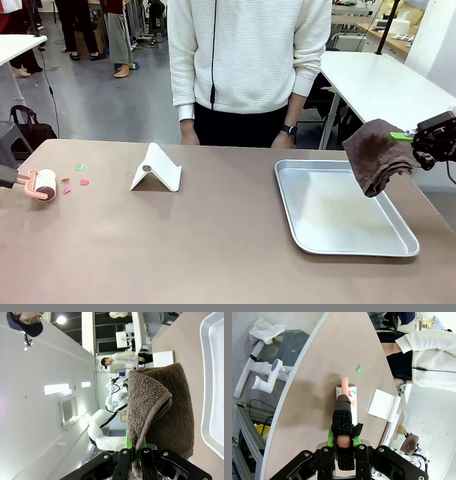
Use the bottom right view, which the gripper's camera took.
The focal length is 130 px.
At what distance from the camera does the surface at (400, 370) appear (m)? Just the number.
0.737
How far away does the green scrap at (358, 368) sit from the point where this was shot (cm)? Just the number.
33.4
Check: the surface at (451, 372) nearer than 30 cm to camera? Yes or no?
No
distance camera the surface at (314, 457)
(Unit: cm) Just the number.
10.1
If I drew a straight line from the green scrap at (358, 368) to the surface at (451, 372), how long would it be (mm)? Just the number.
602
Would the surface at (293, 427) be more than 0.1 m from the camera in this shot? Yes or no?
Yes
